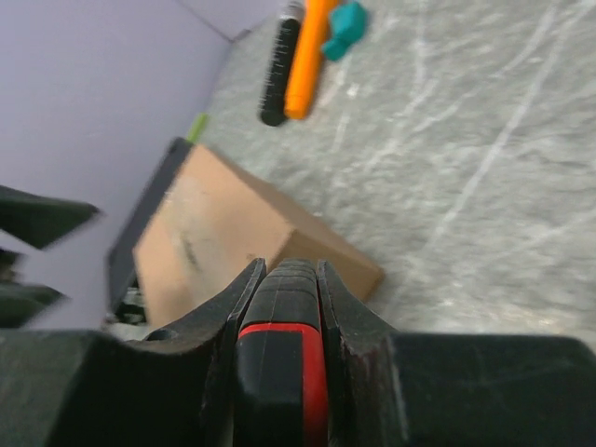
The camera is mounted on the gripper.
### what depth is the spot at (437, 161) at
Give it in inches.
Approx. 12.1 in

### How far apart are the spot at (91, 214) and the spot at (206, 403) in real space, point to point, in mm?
Approx. 261 mm

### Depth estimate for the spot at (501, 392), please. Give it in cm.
Approx. 3.0 cm

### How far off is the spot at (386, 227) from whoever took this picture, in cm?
Approx. 31.9 cm

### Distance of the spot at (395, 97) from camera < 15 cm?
No

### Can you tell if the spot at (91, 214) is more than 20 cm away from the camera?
Yes

